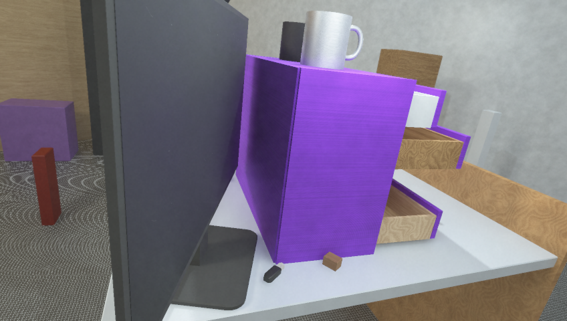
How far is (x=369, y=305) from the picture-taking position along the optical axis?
4.716ft

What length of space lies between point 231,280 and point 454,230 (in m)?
0.59

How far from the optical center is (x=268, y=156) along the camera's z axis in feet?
2.09

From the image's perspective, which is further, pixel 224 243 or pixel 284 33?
pixel 284 33

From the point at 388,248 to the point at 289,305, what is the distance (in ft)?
0.96

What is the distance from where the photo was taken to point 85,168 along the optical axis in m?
2.50

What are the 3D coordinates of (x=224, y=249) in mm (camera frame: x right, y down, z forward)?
(-114, 170, 607)

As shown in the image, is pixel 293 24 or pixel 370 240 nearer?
pixel 370 240

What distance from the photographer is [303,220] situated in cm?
58.0

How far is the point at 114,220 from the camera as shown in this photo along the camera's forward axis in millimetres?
226

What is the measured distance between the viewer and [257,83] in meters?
0.72

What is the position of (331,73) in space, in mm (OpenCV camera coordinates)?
(75, -137, 497)

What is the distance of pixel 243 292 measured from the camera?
19.91 inches

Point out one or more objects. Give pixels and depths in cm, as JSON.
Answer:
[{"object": "block", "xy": [332, 261], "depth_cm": 59.6}, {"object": "plug", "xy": [273, 273], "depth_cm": 55.3}, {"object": "mug", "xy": [328, 39], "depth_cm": 58.5}, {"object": "monitor", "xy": [171, 152], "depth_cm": 31.5}]

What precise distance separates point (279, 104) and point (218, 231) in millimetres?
295

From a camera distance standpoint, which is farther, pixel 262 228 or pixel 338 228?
pixel 262 228

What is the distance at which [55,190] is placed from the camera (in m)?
1.76

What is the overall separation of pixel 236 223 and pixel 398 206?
421 millimetres
